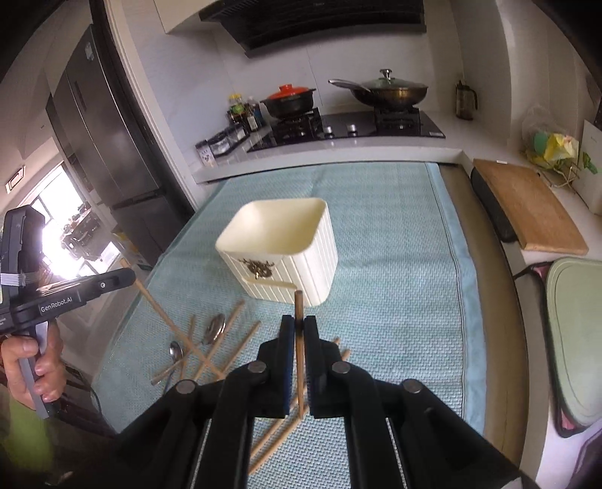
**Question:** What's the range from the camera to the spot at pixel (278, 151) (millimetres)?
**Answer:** Around 766 millimetres

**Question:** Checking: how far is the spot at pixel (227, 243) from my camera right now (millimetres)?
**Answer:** Around 372 millimetres

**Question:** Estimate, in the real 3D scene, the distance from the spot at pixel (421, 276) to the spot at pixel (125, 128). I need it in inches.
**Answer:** Around 47.2 inches

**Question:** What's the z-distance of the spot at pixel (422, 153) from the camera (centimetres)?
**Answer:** Around 56.8 centimetres

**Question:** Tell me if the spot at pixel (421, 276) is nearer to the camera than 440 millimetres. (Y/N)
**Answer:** Y

